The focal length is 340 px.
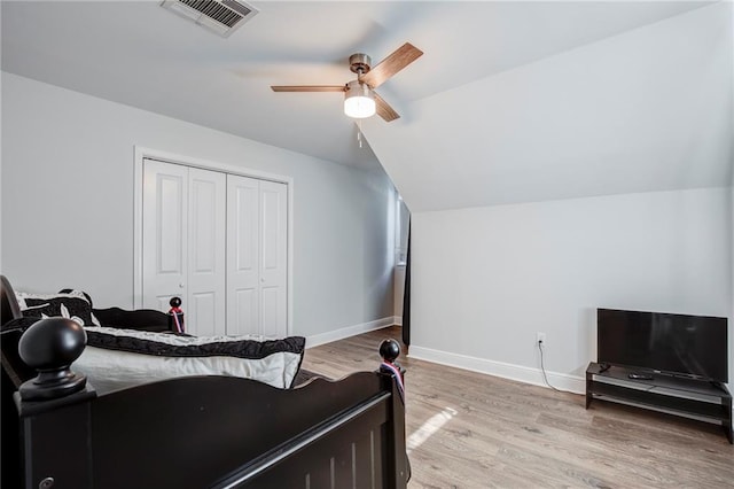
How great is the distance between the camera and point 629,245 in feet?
9.50

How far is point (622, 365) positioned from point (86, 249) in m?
4.41

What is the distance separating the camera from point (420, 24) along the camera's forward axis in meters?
1.91

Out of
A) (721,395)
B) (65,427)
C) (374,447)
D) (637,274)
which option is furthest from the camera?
(637,274)

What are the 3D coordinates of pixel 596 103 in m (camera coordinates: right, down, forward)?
(1.66, -1.01, 2.44)

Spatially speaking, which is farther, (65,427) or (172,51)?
(172,51)

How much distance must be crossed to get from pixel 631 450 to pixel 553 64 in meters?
2.56

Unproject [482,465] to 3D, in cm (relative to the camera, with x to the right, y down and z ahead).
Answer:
(68, 131, 200)

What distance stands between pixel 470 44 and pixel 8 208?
3307 millimetres

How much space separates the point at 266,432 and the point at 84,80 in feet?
9.89

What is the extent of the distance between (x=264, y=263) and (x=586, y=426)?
3.33 meters

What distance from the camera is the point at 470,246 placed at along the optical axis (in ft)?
12.3

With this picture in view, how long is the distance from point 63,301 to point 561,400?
12.2 ft

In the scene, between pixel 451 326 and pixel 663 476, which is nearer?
pixel 663 476

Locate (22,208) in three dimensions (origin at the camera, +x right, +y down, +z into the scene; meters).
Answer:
(-2.46, -0.26, 2.42)

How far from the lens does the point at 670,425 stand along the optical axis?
2465mm

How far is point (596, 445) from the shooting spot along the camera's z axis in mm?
2199

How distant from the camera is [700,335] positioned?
2479 mm

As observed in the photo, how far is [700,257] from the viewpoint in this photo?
2629 millimetres

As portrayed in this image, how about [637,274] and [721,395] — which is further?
[637,274]

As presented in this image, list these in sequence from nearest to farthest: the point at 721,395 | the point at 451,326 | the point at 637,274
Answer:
the point at 721,395 < the point at 637,274 < the point at 451,326

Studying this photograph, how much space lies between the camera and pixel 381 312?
5.55m

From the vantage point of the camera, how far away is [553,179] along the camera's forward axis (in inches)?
121
